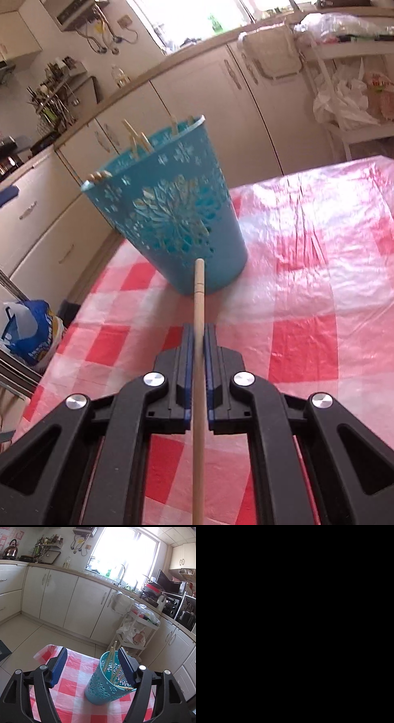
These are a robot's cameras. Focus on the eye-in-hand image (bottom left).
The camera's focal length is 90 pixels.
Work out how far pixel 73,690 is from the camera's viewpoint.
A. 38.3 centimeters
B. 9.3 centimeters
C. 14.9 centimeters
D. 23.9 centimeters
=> D. 23.9 centimeters
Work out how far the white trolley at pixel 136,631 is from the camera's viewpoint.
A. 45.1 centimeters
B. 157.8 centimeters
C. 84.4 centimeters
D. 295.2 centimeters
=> C. 84.4 centimeters
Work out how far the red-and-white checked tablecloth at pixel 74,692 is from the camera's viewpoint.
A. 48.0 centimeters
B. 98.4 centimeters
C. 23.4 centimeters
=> C. 23.4 centimeters
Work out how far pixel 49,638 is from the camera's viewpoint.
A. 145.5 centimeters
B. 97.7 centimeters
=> B. 97.7 centimeters
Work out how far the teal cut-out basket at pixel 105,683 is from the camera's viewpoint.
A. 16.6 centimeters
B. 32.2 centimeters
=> A. 16.6 centimeters
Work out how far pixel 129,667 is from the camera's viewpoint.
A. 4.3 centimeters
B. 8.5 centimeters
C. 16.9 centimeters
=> B. 8.5 centimeters
